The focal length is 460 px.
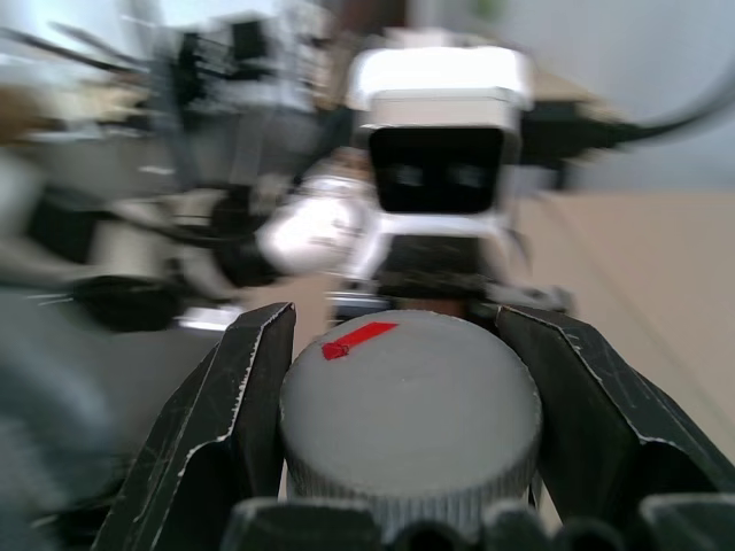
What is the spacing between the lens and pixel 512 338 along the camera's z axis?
3.81 inches

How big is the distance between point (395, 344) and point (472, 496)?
3.3 cm

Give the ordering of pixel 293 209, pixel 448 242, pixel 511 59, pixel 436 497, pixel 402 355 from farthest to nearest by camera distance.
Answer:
pixel 293 209 → pixel 448 242 → pixel 511 59 → pixel 402 355 → pixel 436 497

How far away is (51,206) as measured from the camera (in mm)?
255

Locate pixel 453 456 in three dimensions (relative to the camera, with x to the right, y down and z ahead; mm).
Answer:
(14, 28, 69)

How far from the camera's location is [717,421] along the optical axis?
338mm

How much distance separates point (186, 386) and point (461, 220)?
11.1cm

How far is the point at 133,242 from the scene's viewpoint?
26.1 centimetres

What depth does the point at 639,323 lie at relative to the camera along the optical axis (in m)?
0.43

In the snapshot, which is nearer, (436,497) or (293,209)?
(436,497)

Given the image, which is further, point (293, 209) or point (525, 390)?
point (293, 209)

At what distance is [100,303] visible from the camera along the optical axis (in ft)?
0.85

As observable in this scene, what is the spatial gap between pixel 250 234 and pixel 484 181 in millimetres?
169

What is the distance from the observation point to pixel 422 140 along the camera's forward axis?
125 mm

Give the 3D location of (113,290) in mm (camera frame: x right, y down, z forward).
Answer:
(-141, 8, 254)

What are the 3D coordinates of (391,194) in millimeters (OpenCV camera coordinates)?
(9, -26, 146)

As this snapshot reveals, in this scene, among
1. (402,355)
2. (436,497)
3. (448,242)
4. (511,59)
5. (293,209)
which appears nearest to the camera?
(436,497)

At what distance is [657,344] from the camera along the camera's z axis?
0.41m

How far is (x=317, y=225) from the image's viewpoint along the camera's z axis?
262 millimetres

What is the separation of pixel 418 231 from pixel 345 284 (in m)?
0.03

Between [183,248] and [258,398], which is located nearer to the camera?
[258,398]

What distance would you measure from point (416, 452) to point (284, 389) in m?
0.03

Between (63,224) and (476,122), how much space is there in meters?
0.24
